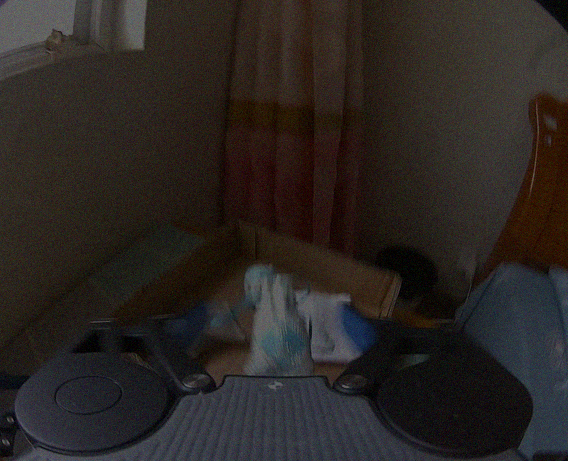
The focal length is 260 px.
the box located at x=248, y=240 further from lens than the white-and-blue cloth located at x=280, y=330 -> Yes
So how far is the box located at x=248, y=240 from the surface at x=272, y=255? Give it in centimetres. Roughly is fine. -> 4 centimetres
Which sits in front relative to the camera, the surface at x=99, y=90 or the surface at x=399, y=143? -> The surface at x=99, y=90
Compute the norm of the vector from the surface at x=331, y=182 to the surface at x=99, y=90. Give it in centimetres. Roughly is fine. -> 57 centimetres
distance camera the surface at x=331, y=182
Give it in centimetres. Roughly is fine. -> 67 centimetres
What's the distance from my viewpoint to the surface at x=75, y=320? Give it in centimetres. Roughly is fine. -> 31 centimetres
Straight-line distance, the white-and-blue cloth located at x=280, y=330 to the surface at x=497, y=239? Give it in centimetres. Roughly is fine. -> 103 centimetres
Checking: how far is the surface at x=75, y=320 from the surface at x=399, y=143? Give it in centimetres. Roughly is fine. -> 104 centimetres
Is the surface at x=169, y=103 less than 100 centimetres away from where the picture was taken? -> Yes
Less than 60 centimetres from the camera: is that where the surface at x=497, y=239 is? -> No
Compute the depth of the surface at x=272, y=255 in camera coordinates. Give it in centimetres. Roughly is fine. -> 40 centimetres
